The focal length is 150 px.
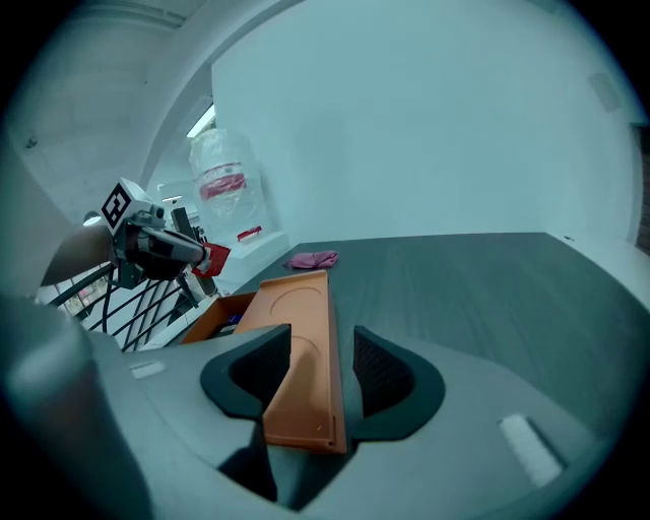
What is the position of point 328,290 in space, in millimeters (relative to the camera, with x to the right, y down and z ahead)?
(3, 56, 239)

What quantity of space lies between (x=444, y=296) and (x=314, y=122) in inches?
26.93

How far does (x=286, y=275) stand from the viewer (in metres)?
0.466

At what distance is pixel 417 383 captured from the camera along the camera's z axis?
40 mm

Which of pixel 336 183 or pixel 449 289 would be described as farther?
pixel 336 183

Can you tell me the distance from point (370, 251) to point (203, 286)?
203.6cm

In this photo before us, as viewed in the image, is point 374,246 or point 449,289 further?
point 374,246

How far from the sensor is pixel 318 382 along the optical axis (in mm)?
103

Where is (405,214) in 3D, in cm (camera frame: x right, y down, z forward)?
(29.1, -14.9, 52.1)

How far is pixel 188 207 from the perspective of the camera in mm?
3091

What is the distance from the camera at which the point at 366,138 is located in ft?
1.489

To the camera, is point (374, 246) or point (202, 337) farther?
point (374, 246)

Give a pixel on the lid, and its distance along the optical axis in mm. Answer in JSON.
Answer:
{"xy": [300, 336], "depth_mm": 157}

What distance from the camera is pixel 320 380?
0.345 feet

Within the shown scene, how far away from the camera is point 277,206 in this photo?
69.9 centimetres

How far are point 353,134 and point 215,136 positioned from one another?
1.565 feet

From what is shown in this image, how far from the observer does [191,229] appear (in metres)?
1.406

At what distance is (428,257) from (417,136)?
1.308ft
